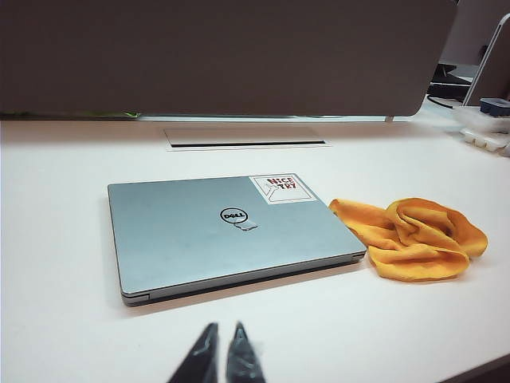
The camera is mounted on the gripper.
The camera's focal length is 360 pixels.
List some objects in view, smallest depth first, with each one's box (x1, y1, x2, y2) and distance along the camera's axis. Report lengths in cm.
silver Dell laptop: [108, 174, 366, 306], 46.0 cm
orange cloth: [329, 198, 488, 282], 54.8 cm
clear plastic egg carton: [452, 106, 510, 156], 100.8 cm

